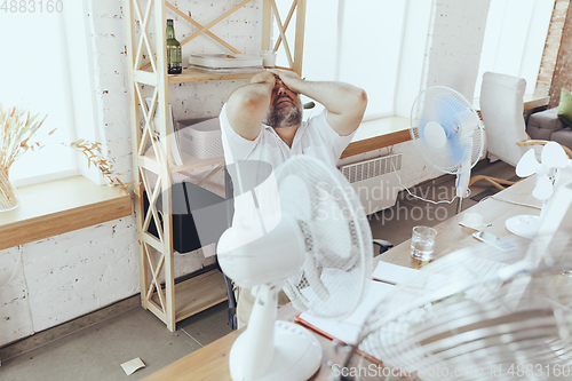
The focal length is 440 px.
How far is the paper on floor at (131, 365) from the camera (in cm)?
207.2
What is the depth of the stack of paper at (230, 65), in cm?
217.2
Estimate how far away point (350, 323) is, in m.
1.153
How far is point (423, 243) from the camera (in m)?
1.585
